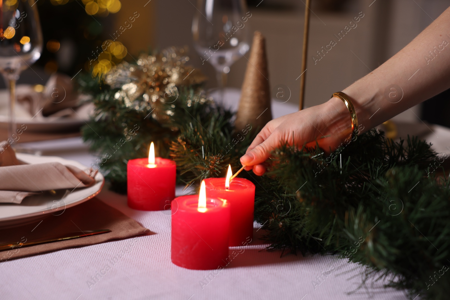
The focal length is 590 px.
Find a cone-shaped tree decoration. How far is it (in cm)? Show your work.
Position in the image: (255, 89)
Edges: (252, 132), (260, 32)
Size in the image = sqrt((260 - 252)**2 + (132 - 32)**2) = 100 px
Real size ~ 15.0 cm
Depth = focal length * real size / size in the image = 590 * 15.0 / 100 = 88.5 cm
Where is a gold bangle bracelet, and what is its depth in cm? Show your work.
Position in the image: (350, 111)
Edges: (341, 92), (357, 135)
Size in the image = sqrt((357 - 341)**2 + (135 - 92)**2) = 46 px
Real size ~ 5.7 cm
Depth = focal length * real size / size in the image = 590 * 5.7 / 46 = 73.1 cm
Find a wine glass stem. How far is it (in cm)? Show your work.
Position in the image: (12, 109)
Edges: (11, 140), (12, 79)
Size in the image = sqrt((12 - 11)**2 + (140 - 79)**2) = 61 px
Real size ~ 9.8 cm
Depth = focal length * real size / size in the image = 590 * 9.8 / 61 = 94.8 cm
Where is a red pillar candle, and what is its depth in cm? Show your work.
Position in the image: (200, 231)
Edges: (200, 269), (202, 181)
Size in the image = sqrt((202 - 200)**2 + (269 - 181)**2) = 88 px
Real size ~ 9.4 cm
Depth = focal length * real size / size in the image = 590 * 9.4 / 88 = 63.0 cm
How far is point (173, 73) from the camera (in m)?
0.940
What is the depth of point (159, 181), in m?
0.766
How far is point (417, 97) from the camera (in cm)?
72.4
